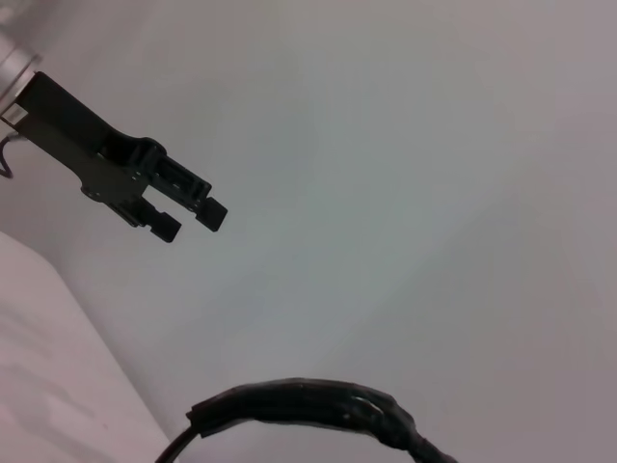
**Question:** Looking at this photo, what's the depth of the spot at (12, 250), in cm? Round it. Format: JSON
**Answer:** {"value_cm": 81}

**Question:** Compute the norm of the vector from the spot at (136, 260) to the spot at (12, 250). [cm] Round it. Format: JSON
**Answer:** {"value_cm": 19}

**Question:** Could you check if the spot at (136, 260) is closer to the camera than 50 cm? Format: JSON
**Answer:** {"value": false}

